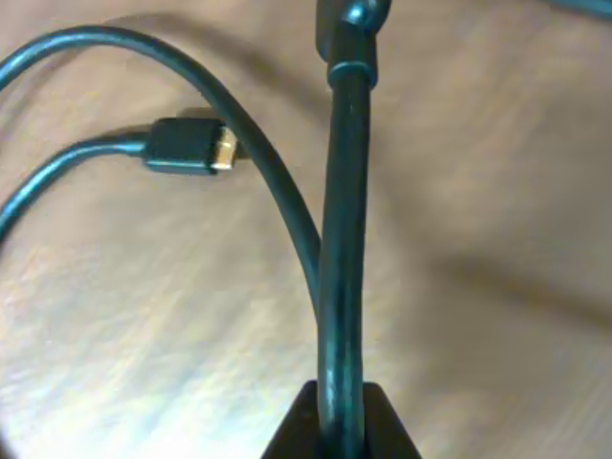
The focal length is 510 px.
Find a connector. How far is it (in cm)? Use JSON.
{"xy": [192, 147], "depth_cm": 14.5}
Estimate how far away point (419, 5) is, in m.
0.134
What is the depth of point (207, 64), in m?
0.152
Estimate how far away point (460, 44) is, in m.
0.129
